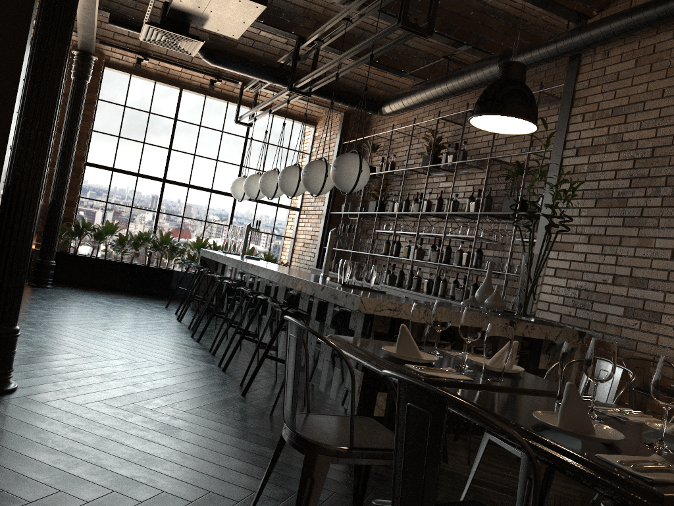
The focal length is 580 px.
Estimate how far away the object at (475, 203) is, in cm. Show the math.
Edge pixels: (479, 189), (475, 212)
Physical size ≈ 25.0 cm
Size in pixels = √((479 − 475)² + (212 − 189)²) = 23 px
Depth = focal length × physical size / size in pixels = 580 × 25.0 / 23 = 630.4 cm
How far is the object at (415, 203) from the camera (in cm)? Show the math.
Edge pixels: (417, 191), (414, 212)
Physical size ≈ 26.4 cm
Size in pixels = √((417 − 414)² + (212 − 191)²) = 21 px
Depth = focal length × physical size / size in pixels = 580 × 26.4 / 21 = 729.1 cm
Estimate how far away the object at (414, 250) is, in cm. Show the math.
Edge pixels: (416, 239), (412, 259)
Physical size ≈ 25.9 cm
Size in pixels = √((416 − 412)² + (259 − 239)²) = 20 px
Depth = focal length × physical size / size in pixels = 580 × 25.9 / 20 = 751.1 cm
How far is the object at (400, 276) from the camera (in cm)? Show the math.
Edge pixels: (404, 263), (399, 287)
Physical size ≈ 31.0 cm
Size in pixels = √((404 − 399)² + (287 − 263)²) = 25 px
Depth = focal length × physical size / size in pixels = 580 × 31.0 / 25 = 719.2 cm
